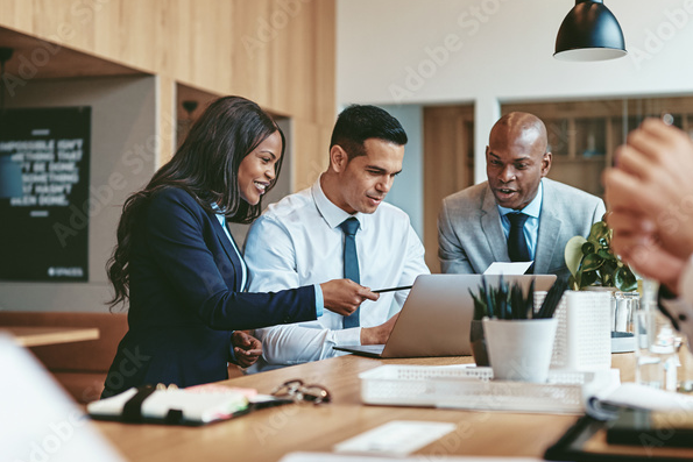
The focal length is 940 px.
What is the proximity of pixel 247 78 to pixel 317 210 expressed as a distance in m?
2.69

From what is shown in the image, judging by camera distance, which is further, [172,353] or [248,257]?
[248,257]

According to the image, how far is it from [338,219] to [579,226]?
1.02 metres

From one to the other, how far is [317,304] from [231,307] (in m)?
0.22

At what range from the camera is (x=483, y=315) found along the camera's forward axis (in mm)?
1480

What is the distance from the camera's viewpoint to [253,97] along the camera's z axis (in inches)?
223

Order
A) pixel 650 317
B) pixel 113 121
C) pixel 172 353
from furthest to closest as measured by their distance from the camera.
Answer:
pixel 113 121, pixel 172 353, pixel 650 317

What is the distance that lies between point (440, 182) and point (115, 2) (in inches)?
123

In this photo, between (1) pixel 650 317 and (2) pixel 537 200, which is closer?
(1) pixel 650 317

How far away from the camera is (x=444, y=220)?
3.70 metres

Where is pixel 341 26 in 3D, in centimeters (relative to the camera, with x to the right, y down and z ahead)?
(-3, -147, 670)

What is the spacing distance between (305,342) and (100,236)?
2.42m

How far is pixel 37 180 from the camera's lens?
4.86 metres

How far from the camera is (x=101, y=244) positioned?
188 inches

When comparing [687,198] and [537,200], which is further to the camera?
[537,200]

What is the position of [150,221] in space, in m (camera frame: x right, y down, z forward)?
(-0.51, -0.02, 2.46)

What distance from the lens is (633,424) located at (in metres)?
1.03

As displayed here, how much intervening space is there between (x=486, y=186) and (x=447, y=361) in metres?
1.82

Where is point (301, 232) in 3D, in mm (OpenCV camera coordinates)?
(-148, 4, 3067)

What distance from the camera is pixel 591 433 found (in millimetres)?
1099

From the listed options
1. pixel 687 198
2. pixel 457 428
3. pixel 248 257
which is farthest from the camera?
pixel 248 257

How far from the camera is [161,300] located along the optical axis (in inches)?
99.0

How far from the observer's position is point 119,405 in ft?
4.19
